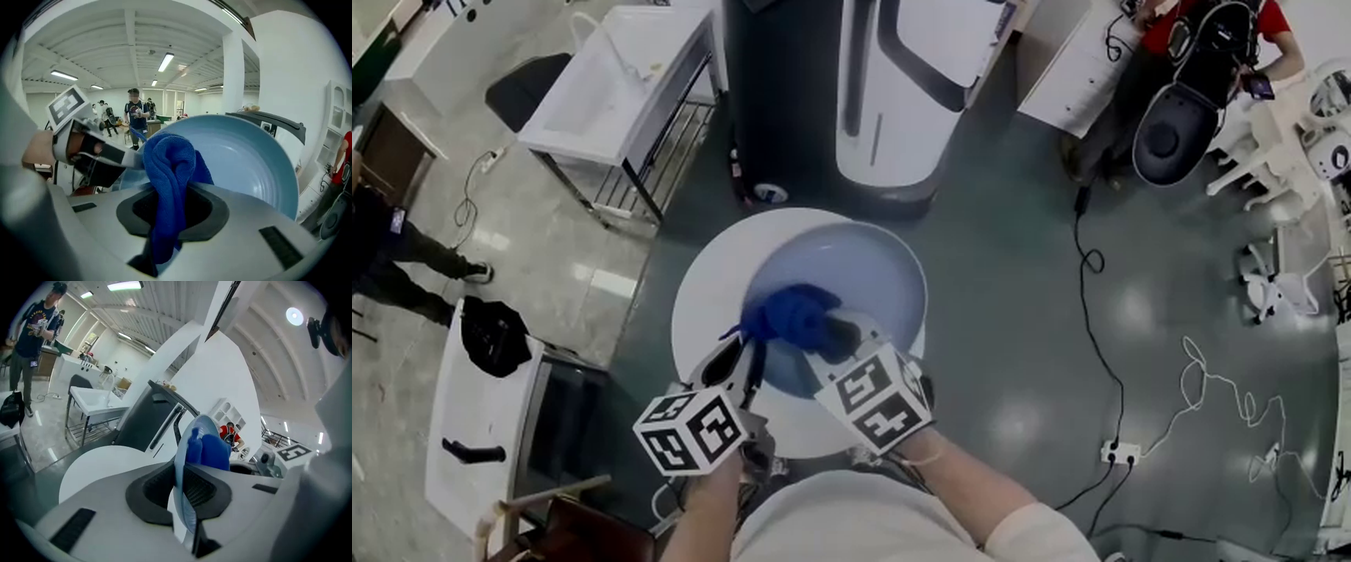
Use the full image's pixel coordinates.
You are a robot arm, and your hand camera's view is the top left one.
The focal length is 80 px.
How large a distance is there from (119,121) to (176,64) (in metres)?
4.046

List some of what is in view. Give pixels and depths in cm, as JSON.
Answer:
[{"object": "cloth", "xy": [168, 175], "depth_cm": 8.2}]

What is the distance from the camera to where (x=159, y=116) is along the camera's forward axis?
190.17 inches

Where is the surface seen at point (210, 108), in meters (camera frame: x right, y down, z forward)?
(2.434, -2.068, 5.126)

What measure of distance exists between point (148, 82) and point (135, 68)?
2290 mm

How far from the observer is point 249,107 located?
58.4 cm

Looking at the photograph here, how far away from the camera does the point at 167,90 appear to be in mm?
4755

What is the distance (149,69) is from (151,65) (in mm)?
426

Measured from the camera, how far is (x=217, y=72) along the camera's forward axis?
2.515 m

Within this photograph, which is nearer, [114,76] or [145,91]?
[114,76]

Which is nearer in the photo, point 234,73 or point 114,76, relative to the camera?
point 234,73

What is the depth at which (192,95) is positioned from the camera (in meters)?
5.069

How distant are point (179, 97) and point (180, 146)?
18.196ft

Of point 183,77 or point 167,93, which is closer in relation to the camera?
point 183,77

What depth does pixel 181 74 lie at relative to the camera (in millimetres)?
2924

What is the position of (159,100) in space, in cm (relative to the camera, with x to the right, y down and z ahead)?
(-98.7, -246.8, 499.5)

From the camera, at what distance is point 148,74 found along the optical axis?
125.55 inches

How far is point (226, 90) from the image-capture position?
100.0 cm
